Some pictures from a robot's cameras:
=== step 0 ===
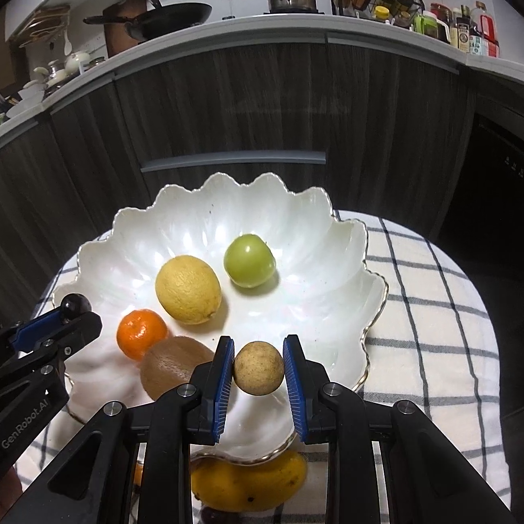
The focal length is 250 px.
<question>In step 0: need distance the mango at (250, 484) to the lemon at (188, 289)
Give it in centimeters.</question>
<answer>roughly 14.5 centimeters</answer>
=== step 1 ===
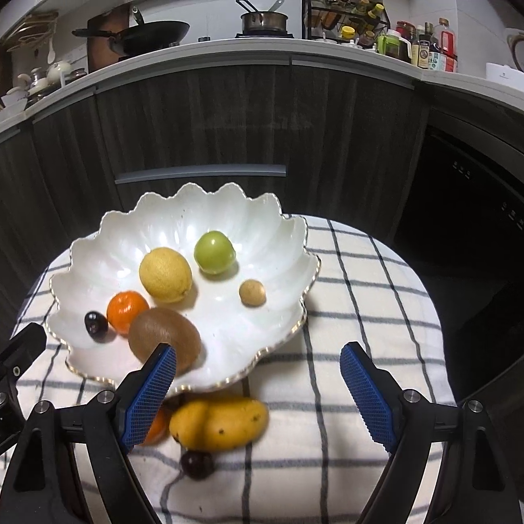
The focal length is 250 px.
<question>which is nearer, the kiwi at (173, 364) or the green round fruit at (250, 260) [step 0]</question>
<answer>the kiwi</answer>
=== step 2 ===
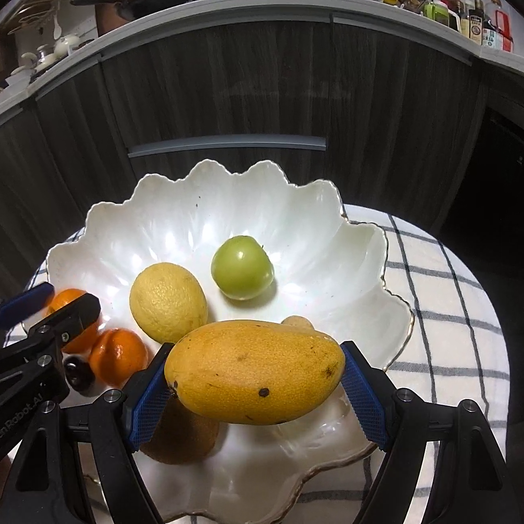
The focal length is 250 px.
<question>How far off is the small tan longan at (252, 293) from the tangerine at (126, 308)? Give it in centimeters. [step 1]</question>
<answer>roughly 12.8 centimeters</answer>
